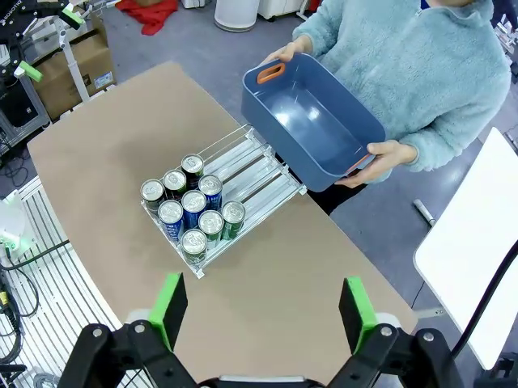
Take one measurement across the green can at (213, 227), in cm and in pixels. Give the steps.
True span ≈ 4.1 cm
Endpoints: (204, 231), (223, 224)
Apparent span = √((223 − 204)² + (231 − 224)²) = 20 px
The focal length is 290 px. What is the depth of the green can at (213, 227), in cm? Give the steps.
Depth = focal length × true span / apparent span = 290 × 4.1 / 20 = 59.5 cm
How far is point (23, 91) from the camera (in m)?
1.332
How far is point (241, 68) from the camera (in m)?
2.169
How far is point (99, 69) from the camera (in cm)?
168.5
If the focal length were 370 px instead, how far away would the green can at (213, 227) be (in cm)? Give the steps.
Depth = focal length × true span / apparent span = 370 × 4.1 / 20 = 75.8 cm
